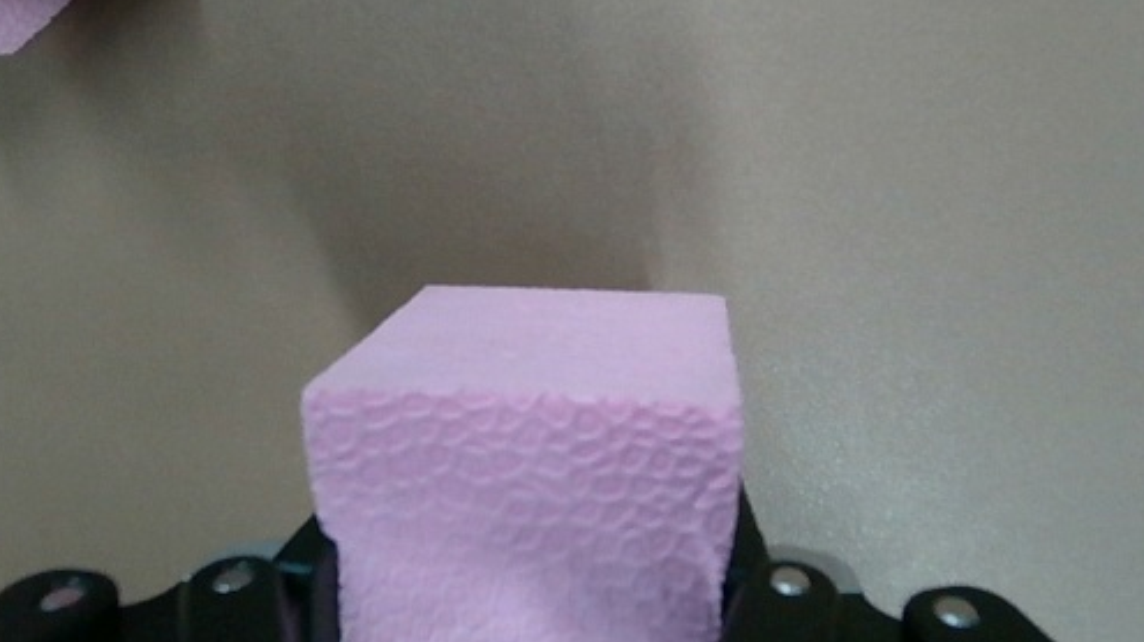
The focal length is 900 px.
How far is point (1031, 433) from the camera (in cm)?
21.3
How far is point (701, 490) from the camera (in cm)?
11.4
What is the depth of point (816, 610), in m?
0.109
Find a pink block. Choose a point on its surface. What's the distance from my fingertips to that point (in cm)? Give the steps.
Where the fingertips would meet: at (547, 528), depth ~ 16.4 cm
Pink block: at (528, 446), depth ~ 11.5 cm
Forward = object depth - fingertip depth = 11.5 - 16.4 = -4.9 cm
Right of the fingertips ~ 0.1 cm
Down from the fingertips ~ -2.9 cm
Total distance = sqrt(forward**2 + right**2 + down**2) = sqrt((-4.9)**2 + 0.1**2 + (-2.9)**2) = 5.7 cm
